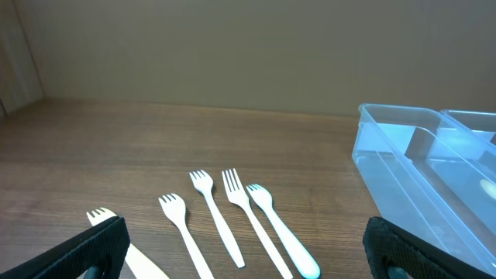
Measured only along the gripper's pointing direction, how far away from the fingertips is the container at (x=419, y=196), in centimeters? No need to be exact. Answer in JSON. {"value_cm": 14}
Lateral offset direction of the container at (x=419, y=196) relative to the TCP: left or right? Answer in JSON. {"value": "right"}
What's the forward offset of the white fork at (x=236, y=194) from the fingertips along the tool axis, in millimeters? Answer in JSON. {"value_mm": 212}
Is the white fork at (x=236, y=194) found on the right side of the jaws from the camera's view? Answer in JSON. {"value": false}
